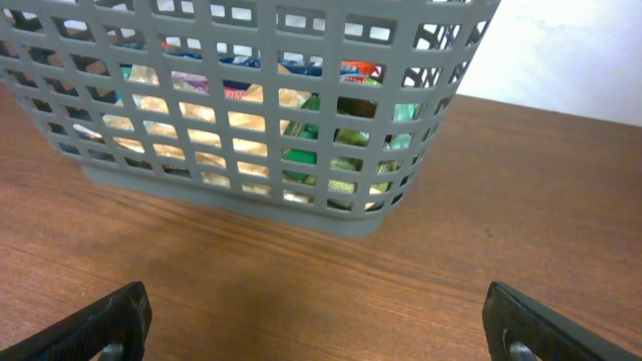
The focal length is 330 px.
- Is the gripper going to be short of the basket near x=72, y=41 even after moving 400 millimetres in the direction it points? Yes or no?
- No.
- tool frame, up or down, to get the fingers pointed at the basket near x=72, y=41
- Up.
